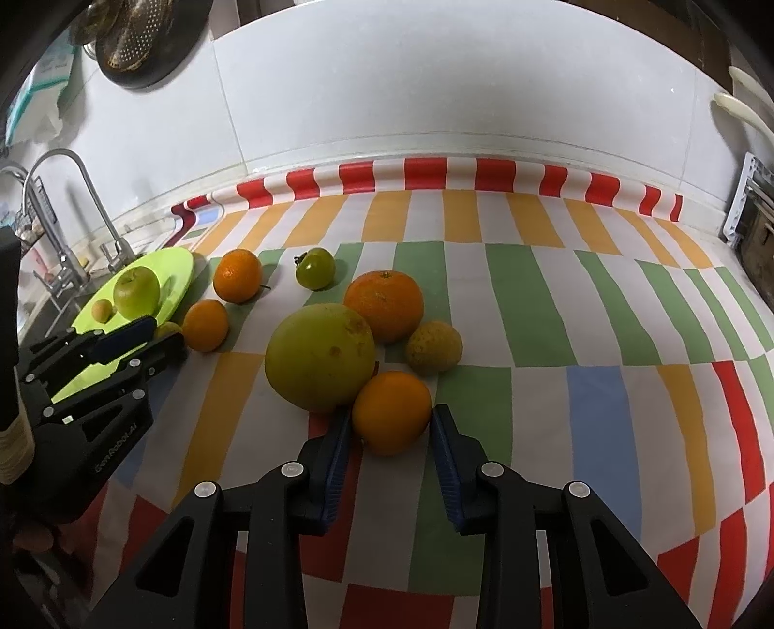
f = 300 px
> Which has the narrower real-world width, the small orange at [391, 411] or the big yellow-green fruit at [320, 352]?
the small orange
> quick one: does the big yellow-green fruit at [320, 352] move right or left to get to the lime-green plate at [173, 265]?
left
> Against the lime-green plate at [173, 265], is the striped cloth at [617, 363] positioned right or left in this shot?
right
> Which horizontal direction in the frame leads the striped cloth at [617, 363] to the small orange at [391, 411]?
left
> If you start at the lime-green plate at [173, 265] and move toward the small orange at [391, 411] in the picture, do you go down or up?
down
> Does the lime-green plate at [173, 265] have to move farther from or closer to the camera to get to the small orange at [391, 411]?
closer
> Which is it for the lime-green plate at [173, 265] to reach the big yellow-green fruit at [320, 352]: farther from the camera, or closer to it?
closer
